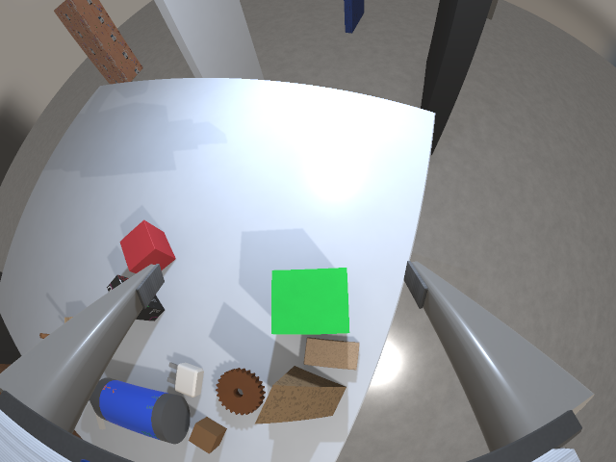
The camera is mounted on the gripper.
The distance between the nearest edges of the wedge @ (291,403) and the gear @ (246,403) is 0.02 m.
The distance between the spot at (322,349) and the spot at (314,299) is 0.08 m.
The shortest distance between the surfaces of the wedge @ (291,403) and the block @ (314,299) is 0.04 m.
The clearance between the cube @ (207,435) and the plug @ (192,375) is 0.03 m.
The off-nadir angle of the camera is 21°.
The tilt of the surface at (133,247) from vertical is 90°.
